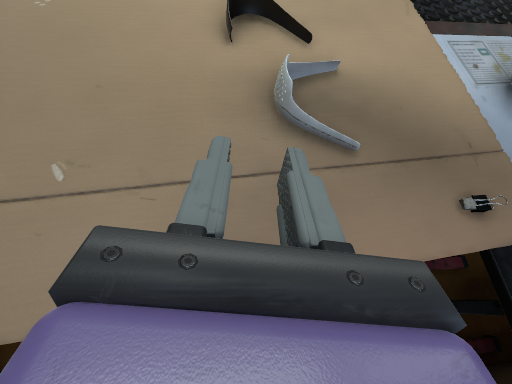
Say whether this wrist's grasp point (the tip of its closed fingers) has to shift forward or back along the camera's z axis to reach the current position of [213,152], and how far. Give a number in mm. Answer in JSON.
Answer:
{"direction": "back", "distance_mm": 28}

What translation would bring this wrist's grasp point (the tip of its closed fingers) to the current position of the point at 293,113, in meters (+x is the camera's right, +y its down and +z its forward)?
(0.036, -0.056, 0.083)

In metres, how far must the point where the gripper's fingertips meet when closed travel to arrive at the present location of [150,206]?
0.099

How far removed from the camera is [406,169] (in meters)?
0.249

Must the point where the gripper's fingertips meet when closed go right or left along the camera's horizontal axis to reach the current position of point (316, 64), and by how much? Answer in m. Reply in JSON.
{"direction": "right", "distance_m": 0.067}

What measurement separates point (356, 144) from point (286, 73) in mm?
93

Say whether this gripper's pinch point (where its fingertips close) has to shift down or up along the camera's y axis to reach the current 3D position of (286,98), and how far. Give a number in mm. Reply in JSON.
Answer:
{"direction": "up", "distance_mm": 68}

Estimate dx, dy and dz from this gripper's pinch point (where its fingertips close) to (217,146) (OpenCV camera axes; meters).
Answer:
(-0.020, -0.005, -0.023)

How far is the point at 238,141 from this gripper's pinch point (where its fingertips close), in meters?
0.086

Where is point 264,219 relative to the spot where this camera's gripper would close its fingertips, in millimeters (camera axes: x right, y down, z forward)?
(7, 41, 54)

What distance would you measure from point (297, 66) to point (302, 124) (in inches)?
2.74

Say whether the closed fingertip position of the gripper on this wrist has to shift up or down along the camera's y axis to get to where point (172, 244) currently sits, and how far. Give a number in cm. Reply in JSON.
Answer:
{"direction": "down", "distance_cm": 3.2}

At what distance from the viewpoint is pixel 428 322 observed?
5.9 centimetres

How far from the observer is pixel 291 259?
66mm

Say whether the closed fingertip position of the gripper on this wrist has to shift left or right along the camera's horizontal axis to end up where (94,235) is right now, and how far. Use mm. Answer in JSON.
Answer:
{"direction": "left", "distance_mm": 40}

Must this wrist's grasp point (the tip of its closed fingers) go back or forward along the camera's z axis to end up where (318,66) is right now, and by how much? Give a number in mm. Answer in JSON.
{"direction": "forward", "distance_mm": 124}

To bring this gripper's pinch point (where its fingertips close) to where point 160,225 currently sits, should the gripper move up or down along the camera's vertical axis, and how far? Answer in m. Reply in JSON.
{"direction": "down", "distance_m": 0.044}

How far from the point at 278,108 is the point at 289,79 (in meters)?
0.035

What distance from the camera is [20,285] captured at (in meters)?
0.163

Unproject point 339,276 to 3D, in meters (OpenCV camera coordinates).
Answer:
(0.022, 0.022, 0.065)
